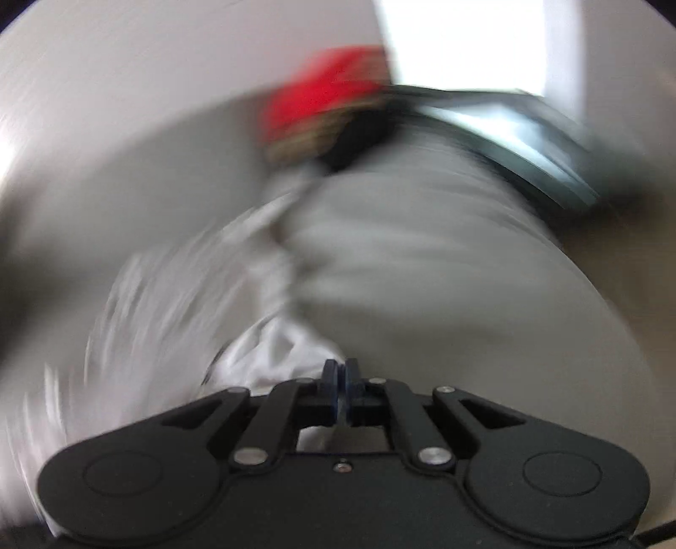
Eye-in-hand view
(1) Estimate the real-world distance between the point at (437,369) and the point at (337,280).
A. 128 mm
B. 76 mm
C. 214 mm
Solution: A. 128 mm
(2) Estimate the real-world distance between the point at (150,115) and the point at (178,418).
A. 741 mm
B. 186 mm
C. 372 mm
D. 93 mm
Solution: A. 741 mm
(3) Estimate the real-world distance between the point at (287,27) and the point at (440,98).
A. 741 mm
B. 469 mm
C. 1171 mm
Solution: B. 469 mm
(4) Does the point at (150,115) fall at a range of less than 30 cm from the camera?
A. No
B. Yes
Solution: A. No
